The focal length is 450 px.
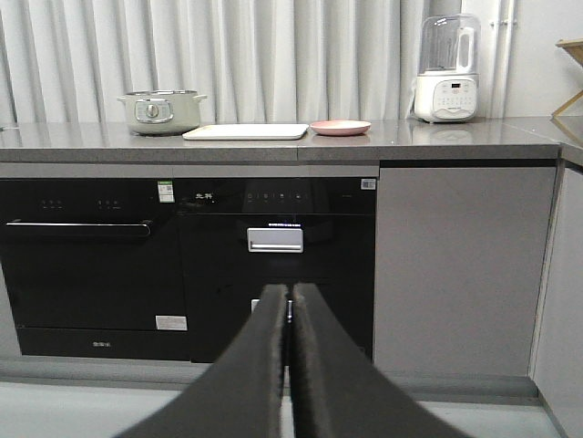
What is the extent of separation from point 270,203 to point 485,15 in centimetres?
109.6

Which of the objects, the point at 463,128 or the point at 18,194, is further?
the point at 463,128

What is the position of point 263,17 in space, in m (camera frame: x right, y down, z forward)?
(-0.105, -0.718, 1.723)

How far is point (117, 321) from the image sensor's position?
1.433 metres

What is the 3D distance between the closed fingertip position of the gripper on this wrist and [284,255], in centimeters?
124.9

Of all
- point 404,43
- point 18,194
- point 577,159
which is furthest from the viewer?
point 404,43

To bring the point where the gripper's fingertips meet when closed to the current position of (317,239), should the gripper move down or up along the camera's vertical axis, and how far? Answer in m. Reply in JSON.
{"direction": "down", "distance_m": 0.069}

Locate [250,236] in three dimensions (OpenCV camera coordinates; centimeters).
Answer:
(-12.1, 9.2, 135.6)

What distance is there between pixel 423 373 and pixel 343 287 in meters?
0.388

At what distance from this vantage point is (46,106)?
1.909 m

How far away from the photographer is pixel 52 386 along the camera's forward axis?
155.4cm

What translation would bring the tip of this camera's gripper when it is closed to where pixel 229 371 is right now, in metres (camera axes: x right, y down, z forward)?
(-0.010, -0.002, -0.045)

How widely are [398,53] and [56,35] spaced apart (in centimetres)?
139.0

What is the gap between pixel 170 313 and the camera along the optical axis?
4.606 ft

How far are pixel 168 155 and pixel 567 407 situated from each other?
4.072 feet

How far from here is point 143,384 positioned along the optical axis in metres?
1.528

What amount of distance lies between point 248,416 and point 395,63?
1837 mm

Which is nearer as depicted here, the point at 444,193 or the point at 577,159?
the point at 577,159

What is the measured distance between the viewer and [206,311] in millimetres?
1382

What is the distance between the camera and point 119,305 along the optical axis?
141.7cm

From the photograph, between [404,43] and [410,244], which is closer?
[410,244]

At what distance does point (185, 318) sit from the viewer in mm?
1397

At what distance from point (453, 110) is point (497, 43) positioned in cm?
35.1

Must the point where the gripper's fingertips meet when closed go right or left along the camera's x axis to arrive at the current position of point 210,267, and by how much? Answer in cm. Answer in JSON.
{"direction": "left", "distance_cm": 23.9}

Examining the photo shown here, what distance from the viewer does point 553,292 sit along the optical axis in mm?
1241

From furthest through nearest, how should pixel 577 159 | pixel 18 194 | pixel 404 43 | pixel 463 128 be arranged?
pixel 404 43, pixel 463 128, pixel 18 194, pixel 577 159

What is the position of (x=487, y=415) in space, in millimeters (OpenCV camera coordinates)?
(605, 644, 1401)
